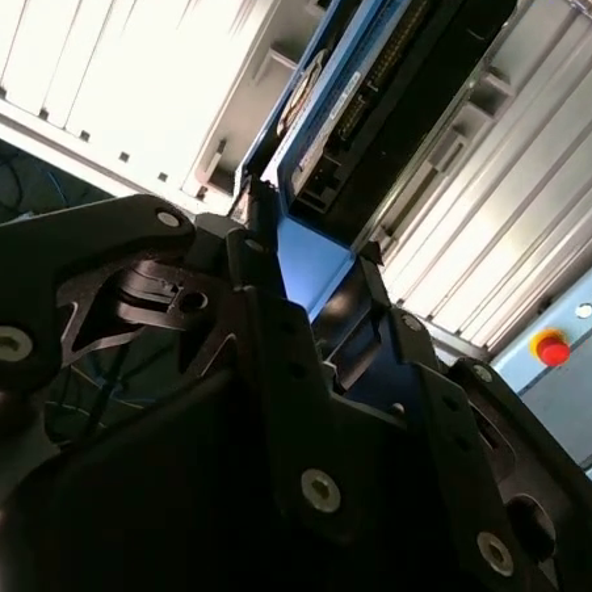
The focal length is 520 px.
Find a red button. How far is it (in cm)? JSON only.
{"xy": [551, 349], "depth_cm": 51.6}
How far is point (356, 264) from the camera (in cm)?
14.3
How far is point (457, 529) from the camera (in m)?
0.069
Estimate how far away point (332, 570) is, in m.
0.061
